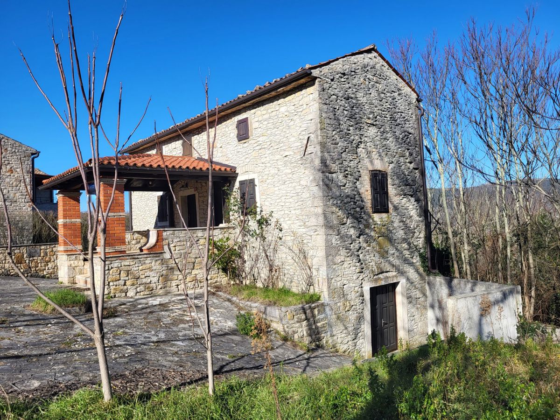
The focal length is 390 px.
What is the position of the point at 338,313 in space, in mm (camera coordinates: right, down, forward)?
(1298, 2320, 8695)

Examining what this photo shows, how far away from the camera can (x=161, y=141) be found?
14.0 m

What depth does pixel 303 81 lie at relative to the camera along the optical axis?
28.9ft

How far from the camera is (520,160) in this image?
9.27 m

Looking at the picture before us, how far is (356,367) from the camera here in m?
5.13

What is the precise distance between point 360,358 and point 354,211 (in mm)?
3390

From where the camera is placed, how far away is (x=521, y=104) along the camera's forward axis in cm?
816

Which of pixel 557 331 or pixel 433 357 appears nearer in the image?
pixel 433 357

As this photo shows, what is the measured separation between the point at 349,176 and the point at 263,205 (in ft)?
7.48

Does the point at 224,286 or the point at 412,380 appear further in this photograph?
the point at 224,286

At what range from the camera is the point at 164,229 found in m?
9.48

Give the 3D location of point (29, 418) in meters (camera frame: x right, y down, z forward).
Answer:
(-2.17, 1.81, 3.37)

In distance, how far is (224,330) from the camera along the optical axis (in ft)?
24.6

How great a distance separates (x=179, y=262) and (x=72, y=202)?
330 centimetres

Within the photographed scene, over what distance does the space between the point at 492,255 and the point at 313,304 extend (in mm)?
6150

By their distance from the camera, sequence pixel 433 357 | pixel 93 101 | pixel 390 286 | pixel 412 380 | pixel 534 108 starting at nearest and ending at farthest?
1. pixel 93 101
2. pixel 412 380
3. pixel 433 357
4. pixel 534 108
5. pixel 390 286

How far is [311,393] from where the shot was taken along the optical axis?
13.6ft

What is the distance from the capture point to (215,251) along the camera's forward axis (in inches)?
385

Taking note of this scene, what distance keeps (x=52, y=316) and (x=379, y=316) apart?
7180mm

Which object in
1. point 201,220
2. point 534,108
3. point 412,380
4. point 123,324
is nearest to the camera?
point 412,380

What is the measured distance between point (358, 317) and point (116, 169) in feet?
24.0

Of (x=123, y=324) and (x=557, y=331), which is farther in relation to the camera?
(x=557, y=331)

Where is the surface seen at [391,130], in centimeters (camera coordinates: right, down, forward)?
(299, -212, 1045)
